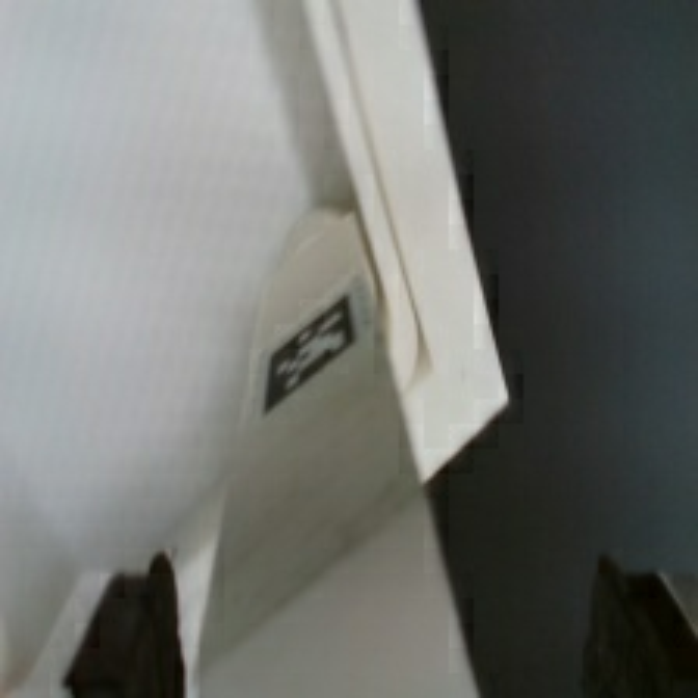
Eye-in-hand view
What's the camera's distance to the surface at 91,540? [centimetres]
Approximately 19.3 cm
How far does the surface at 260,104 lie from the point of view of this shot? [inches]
Approximately 6.7 in
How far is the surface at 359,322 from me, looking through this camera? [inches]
Approximately 4.0 in
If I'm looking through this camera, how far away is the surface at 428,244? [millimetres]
Approximately 157 mm
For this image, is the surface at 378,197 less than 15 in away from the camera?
Yep
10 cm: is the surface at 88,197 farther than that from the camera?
Yep
